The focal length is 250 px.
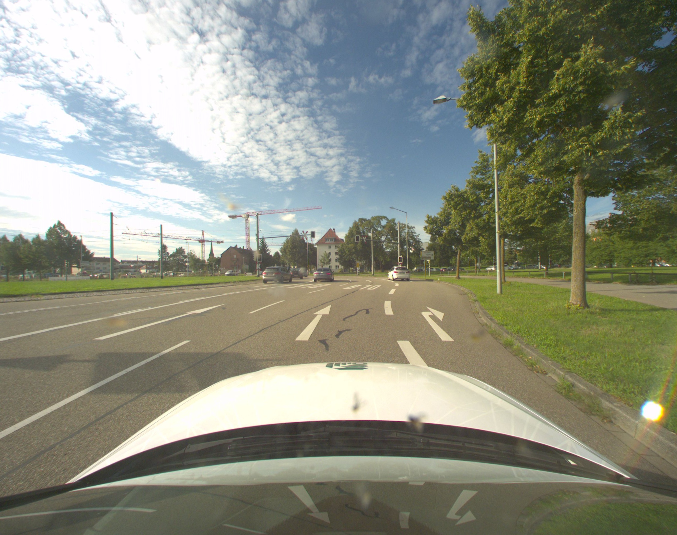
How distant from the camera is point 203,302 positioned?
37.0 ft

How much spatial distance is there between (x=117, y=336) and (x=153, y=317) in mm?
2374

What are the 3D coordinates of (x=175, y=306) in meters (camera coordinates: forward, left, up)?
(10.03, 6.62, -1.58)

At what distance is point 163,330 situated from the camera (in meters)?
6.19

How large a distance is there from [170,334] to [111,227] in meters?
36.7

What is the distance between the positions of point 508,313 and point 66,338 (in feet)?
36.2

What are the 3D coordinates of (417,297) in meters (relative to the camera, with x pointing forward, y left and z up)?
(12.31, -3.61, -1.49)

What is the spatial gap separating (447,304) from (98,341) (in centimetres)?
1038

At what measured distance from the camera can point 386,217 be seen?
198ft

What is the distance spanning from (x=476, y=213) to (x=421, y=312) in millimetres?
11592

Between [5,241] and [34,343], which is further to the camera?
[5,241]

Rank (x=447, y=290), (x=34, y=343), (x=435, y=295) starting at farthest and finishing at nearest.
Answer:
1. (x=447, y=290)
2. (x=435, y=295)
3. (x=34, y=343)

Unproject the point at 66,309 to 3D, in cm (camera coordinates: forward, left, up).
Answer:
(934, 1019, -160)

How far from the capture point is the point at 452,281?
2184 centimetres

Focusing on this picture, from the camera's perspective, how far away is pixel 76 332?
6191 millimetres

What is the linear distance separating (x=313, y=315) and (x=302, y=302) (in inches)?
119

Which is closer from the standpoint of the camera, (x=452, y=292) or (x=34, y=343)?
(x=34, y=343)

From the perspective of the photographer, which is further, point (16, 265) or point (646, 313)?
point (16, 265)

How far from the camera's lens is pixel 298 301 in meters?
11.0

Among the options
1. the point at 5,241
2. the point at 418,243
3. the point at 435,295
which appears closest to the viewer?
the point at 435,295

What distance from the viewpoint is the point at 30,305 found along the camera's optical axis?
34.7 ft

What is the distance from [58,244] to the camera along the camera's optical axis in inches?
2404

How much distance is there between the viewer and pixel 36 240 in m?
66.7
